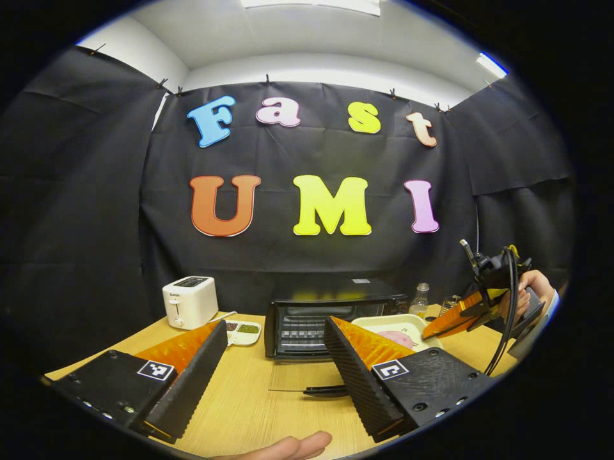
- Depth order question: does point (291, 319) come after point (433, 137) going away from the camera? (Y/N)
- N.
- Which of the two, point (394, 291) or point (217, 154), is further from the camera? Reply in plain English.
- Comparing how far point (394, 291) and point (217, 154) are from the camera, the farther is point (217, 154).
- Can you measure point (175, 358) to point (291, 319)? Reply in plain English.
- The actual distance between point (175, 358) and point (291, 319) is close to 0.567 m.
